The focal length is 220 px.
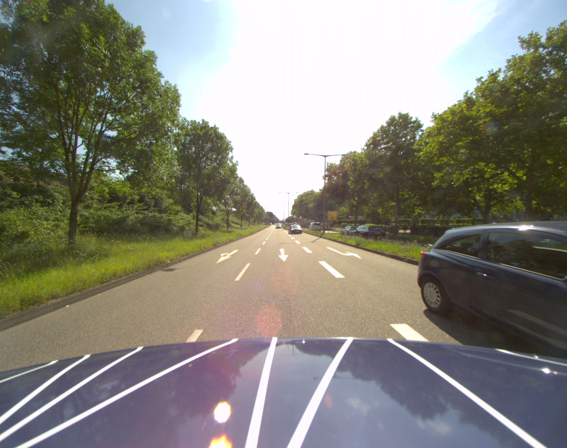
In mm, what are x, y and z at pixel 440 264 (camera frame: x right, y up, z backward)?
(2410, -626, -3544)

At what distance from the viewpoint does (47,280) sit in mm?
5203

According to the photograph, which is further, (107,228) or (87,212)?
(87,212)

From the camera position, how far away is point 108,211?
60.9 ft

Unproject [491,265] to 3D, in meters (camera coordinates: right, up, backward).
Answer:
(2.47, -0.50, -2.78)

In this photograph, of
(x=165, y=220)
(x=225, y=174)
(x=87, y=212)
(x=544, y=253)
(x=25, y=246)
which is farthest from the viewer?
(x=165, y=220)

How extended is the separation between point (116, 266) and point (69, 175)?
11.7 ft

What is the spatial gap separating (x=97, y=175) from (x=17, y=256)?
5759 millimetres

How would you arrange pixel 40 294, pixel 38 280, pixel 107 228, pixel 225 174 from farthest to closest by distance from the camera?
1. pixel 225 174
2. pixel 107 228
3. pixel 38 280
4. pixel 40 294

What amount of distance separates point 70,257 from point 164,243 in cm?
586

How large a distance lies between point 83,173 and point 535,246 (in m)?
13.8

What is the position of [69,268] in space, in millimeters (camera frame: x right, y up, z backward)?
(-7183, -1493, -7196)

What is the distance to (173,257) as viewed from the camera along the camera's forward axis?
32.0 feet

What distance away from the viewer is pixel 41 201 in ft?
43.3

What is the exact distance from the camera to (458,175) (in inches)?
666

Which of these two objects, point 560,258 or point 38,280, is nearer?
point 560,258

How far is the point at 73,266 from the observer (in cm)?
752

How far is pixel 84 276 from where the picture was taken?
5.66m

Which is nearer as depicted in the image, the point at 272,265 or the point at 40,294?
the point at 40,294

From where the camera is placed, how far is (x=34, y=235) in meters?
10.5

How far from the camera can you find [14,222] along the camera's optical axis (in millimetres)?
9691

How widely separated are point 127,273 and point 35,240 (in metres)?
7.29

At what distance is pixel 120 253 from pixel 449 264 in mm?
12639
